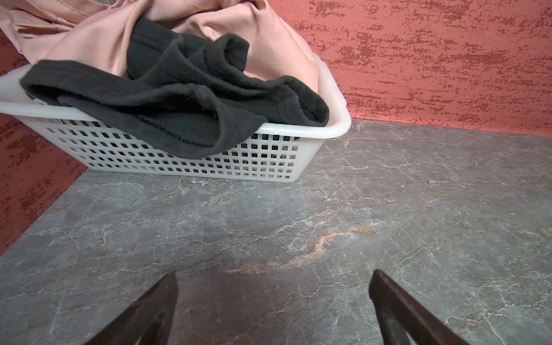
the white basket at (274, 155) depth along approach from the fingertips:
14 centimeters
